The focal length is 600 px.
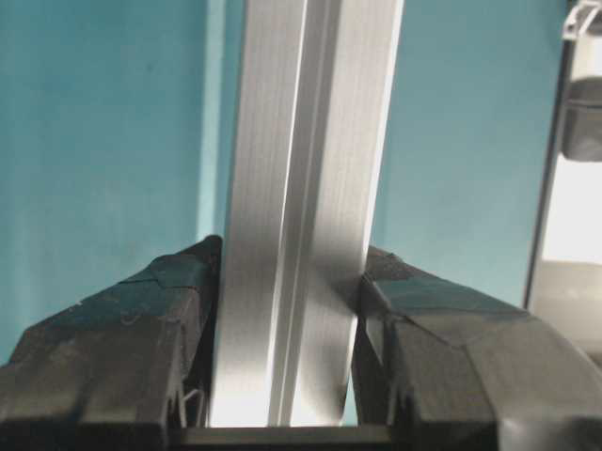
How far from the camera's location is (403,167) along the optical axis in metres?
0.512

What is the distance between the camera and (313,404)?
0.424 ft

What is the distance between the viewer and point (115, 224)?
0.500 m

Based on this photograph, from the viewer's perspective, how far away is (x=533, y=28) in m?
0.490

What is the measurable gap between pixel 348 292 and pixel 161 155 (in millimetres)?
391

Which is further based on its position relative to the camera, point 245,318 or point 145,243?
point 145,243

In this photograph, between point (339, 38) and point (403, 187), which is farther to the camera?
point (403, 187)

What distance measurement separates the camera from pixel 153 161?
491 millimetres

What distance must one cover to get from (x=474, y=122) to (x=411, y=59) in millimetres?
77

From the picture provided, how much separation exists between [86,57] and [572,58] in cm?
39.6

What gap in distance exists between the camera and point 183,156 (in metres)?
0.492

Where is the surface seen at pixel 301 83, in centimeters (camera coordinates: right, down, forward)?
(0.2, -2.7, 11.5)

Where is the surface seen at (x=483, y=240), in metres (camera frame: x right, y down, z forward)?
(0.172, 0.017, 0.533)

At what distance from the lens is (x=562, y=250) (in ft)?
1.781

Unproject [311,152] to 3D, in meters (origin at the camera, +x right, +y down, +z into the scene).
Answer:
(0.004, -0.014, 0.117)

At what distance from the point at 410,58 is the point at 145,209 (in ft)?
0.826

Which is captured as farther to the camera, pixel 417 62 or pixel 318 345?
pixel 417 62

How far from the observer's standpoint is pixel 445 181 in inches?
20.39

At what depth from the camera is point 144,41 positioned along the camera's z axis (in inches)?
18.42

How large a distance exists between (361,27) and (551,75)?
44.6cm

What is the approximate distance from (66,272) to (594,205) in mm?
466
